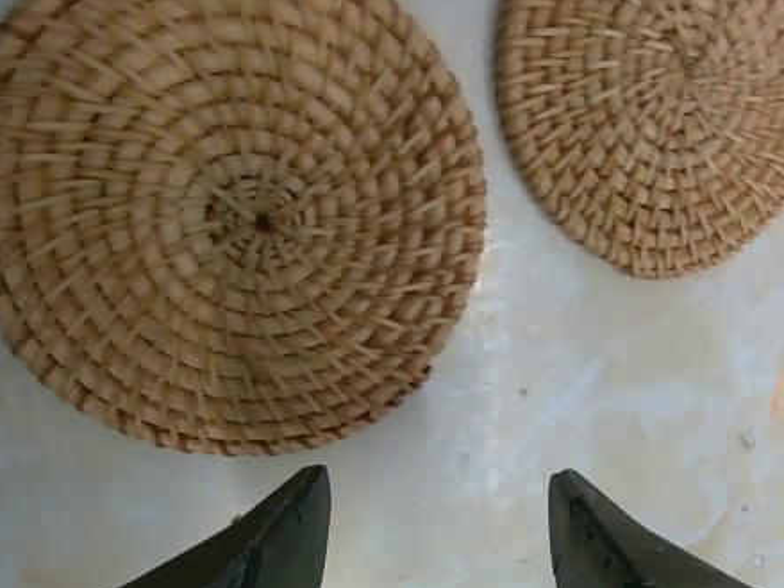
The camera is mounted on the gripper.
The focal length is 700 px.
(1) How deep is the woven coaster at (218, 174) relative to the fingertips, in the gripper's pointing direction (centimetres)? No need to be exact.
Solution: 4
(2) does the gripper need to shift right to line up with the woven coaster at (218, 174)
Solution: No.
